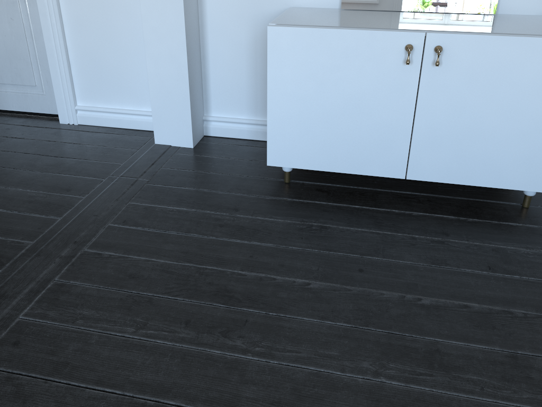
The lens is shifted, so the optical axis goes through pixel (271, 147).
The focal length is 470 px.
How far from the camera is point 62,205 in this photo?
6.52 ft

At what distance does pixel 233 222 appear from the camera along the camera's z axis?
1879 mm

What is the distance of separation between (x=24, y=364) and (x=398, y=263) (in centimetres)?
119

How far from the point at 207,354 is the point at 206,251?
464mm

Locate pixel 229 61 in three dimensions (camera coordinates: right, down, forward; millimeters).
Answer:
(-221, -464, 2512)

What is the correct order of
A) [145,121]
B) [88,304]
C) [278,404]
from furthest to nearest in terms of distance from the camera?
[145,121] > [88,304] > [278,404]

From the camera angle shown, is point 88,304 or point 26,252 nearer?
point 88,304

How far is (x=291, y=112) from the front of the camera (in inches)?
77.0

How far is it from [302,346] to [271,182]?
3.20 feet

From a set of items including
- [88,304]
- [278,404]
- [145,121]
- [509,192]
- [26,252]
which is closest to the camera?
[278,404]

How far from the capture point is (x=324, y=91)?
1.89m

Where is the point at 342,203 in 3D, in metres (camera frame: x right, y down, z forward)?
(0.31, 0.24, 2.02)

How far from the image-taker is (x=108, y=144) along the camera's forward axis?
258 centimetres

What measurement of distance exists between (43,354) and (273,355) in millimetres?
632

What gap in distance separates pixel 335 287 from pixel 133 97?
1.73 metres

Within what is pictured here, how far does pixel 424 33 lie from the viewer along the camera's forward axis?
172 centimetres

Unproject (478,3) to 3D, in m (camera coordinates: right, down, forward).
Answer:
(0.94, -0.65, 2.11)

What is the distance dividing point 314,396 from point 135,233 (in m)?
0.94

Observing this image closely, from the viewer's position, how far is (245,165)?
2.35 metres

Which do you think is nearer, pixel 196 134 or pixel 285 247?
pixel 285 247

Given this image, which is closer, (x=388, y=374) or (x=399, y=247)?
(x=388, y=374)

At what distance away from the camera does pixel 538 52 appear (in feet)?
5.48

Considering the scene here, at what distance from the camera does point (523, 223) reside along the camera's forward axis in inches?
74.2
